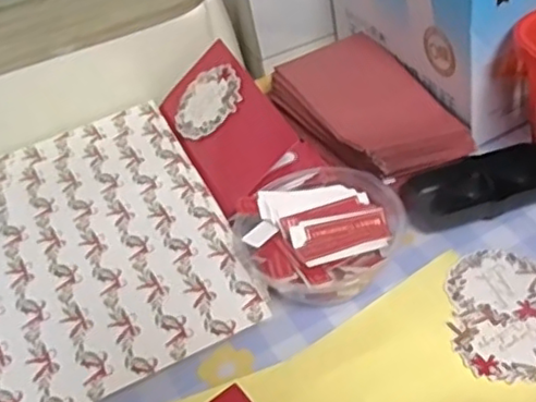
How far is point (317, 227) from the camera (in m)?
0.47
